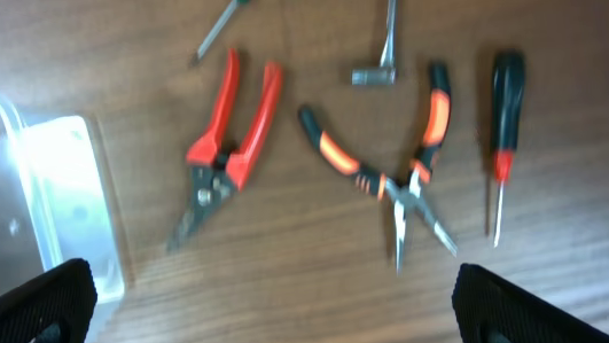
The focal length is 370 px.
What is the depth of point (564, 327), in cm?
6.2
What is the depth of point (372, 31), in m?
0.290
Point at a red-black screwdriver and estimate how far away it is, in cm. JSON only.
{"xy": [509, 75], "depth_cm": 26.8}
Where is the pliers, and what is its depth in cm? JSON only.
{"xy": [219, 168], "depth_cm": 29.5}
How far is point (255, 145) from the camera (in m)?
0.284
